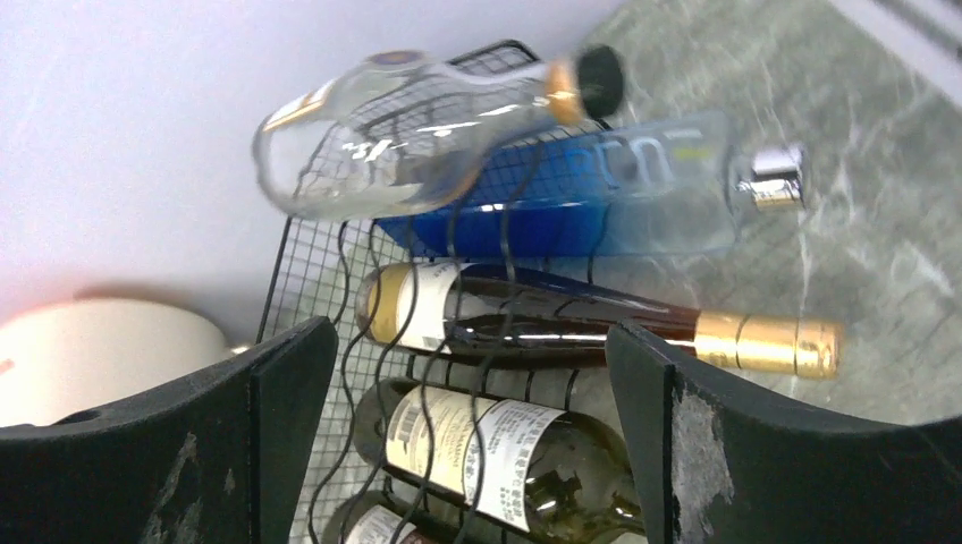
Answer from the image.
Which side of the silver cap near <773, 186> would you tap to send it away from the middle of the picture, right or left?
left
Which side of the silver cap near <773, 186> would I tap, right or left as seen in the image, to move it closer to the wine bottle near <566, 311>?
right
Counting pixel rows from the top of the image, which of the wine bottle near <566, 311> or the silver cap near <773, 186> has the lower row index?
the silver cap
